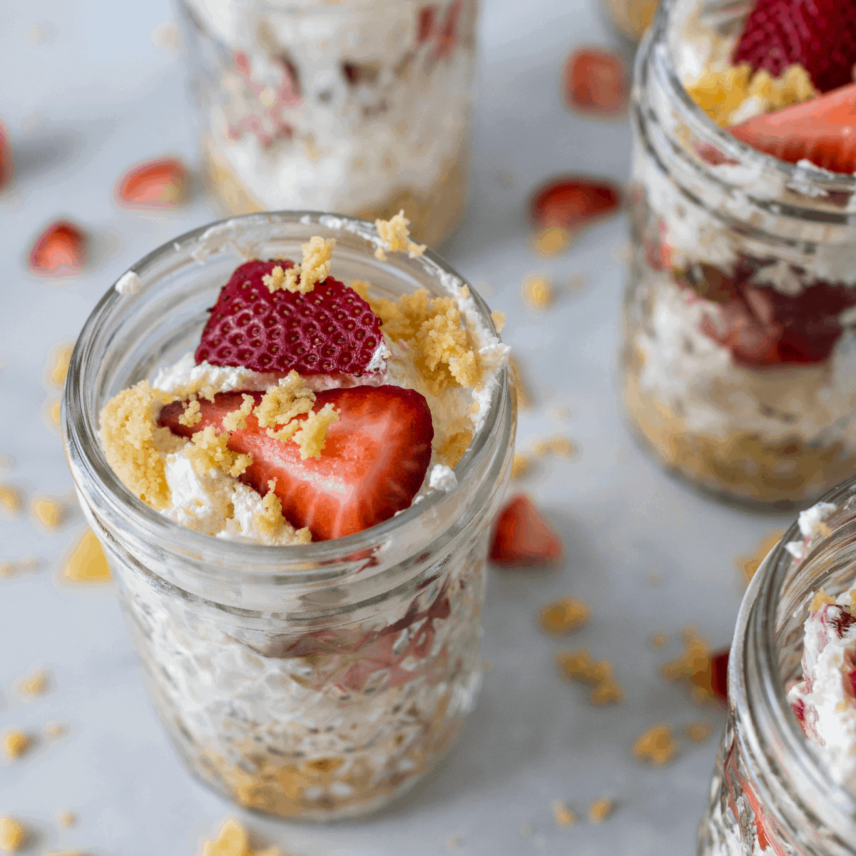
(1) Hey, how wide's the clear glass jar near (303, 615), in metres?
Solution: 0.061 m
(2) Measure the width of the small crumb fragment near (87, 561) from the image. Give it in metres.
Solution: 0.011 m
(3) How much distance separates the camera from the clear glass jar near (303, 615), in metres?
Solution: 0.241 m
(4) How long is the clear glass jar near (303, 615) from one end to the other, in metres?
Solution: 0.094 m
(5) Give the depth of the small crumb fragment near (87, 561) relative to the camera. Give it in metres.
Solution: 0.334 m
